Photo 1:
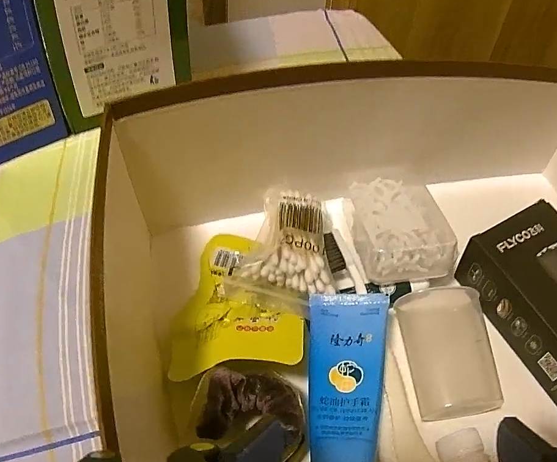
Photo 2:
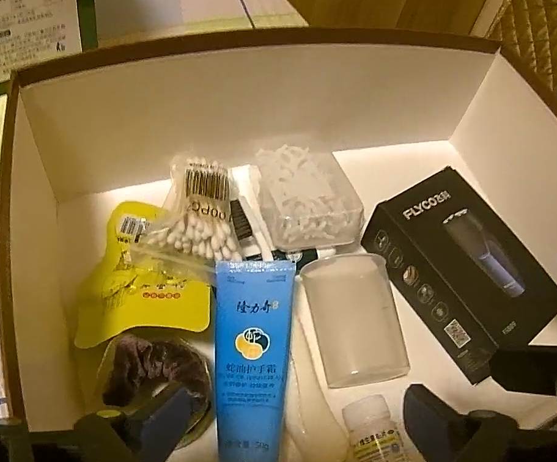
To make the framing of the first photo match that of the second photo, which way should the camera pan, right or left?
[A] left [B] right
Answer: [B]
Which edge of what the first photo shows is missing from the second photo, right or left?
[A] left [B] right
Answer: [A]
